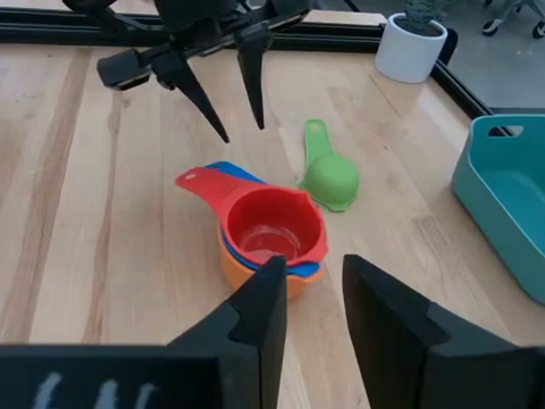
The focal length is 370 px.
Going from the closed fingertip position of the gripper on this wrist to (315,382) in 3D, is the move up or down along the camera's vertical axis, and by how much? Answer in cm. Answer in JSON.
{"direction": "down", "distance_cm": 10.6}

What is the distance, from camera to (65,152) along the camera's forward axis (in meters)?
0.38

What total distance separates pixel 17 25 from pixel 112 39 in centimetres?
12.5

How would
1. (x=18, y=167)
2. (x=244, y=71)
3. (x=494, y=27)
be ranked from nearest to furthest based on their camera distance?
(x=244, y=71) → (x=18, y=167) → (x=494, y=27)

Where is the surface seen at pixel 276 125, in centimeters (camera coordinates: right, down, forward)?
(0.5, -9.8, 45.7)

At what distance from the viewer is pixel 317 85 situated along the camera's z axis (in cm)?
53.6

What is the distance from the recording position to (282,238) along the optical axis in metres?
0.31

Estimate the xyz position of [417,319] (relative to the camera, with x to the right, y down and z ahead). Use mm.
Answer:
(26, 21, 66)

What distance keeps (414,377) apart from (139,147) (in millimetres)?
389

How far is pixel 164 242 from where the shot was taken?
1.053 ft

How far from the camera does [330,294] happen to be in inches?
12.07

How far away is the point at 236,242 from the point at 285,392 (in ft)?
0.38

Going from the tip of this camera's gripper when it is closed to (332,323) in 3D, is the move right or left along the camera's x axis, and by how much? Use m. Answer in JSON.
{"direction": "right", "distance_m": 0.035}

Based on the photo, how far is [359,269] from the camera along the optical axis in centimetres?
9.3

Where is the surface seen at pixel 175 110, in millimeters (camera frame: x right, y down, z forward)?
(-118, -114, 451)

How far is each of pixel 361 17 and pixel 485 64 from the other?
2.52m

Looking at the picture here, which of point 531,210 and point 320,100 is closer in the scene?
point 531,210

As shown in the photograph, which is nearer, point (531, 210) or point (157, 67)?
point (157, 67)

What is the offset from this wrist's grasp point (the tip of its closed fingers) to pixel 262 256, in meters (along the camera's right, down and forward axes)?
(-0.020, 0.023, 0.192)

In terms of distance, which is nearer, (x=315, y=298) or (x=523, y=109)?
(x=315, y=298)

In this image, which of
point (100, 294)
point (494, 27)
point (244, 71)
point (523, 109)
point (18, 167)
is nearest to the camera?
point (100, 294)

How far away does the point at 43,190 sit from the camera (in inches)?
13.52

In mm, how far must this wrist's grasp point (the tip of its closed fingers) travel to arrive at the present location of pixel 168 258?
227

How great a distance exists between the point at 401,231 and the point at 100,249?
278 millimetres

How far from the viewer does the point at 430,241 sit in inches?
14.19

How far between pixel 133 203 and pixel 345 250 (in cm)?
20.3

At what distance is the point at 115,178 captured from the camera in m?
0.36
